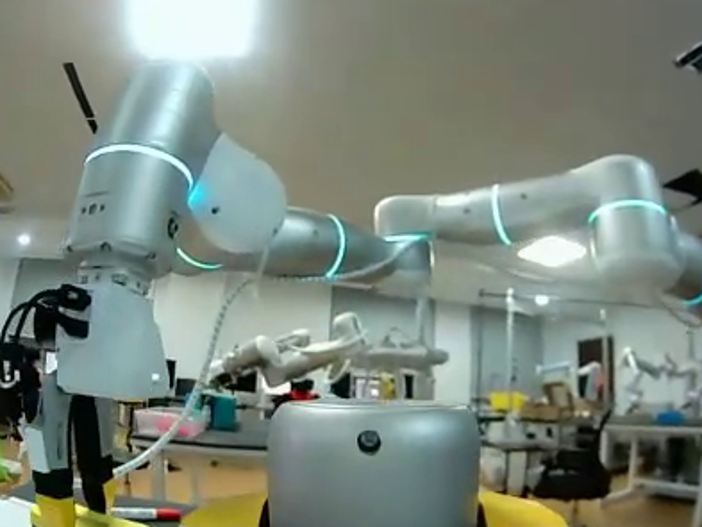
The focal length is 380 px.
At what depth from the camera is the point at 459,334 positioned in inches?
193.22

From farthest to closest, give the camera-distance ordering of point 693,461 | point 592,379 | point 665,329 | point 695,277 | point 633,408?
1. point 592,379
2. point 665,329
3. point 633,408
4. point 693,461
5. point 695,277

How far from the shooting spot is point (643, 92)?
160.2 cm

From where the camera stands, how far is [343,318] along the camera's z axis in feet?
4.76

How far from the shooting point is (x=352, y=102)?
2.24 meters

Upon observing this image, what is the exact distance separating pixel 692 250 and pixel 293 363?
1.36 m

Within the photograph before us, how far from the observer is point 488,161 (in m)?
2.65

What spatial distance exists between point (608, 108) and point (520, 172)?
3.138 feet

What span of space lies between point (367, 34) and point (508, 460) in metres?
2.33

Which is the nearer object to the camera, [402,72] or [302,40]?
[302,40]

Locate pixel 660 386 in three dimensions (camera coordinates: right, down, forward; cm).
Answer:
(310.5, 108.9, 271.4)

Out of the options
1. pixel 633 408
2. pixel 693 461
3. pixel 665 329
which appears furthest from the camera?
pixel 665 329

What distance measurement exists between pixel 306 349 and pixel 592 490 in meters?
1.80

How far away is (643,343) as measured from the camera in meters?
3.69

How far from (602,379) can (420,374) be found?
3.77 meters

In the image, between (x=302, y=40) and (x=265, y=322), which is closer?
(x=302, y=40)

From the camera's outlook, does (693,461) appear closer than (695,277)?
No

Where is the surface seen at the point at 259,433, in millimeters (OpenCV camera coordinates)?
(-442, 778, 1611)

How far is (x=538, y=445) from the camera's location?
1.65m

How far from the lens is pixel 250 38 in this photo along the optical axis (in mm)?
1733

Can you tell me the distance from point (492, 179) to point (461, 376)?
2.90 m

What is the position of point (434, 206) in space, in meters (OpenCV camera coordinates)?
(0.138, -0.098, 0.618)

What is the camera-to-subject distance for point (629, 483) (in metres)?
2.35
